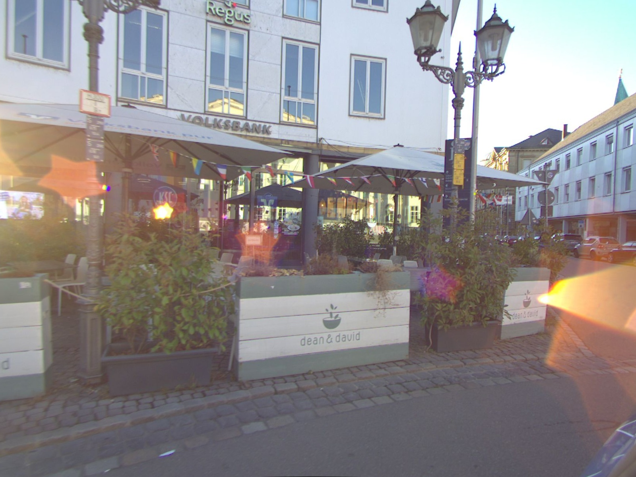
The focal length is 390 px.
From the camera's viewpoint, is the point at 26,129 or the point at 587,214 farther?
the point at 587,214

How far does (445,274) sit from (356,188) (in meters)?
6.68

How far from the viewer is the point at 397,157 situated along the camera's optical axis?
7.46 m

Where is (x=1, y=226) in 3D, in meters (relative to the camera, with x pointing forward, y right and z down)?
(6.90, -5.60, -0.21)

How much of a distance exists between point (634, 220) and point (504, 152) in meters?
43.5

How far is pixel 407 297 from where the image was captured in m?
7.62

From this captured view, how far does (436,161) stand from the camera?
7718mm

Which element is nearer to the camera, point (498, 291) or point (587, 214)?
point (498, 291)

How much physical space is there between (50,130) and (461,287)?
6892mm

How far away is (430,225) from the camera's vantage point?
16.2ft

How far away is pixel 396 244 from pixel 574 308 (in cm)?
383

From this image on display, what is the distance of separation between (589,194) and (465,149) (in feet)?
145

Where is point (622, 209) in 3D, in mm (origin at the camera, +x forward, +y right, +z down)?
(35478, 27068, -2483)

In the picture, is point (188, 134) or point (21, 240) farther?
point (21, 240)

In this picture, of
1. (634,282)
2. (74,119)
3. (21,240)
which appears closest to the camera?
(74,119)

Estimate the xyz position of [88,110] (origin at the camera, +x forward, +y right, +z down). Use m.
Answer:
(3.49, -2.05, -1.10)

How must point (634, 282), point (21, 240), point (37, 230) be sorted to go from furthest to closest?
point (634, 282) > point (37, 230) > point (21, 240)

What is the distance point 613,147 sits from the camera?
37704 millimetres

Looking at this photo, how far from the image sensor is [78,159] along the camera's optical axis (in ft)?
26.1

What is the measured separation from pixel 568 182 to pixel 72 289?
5454 cm

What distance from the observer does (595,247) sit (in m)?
26.9

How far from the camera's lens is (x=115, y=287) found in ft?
11.0

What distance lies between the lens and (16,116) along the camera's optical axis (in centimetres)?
434
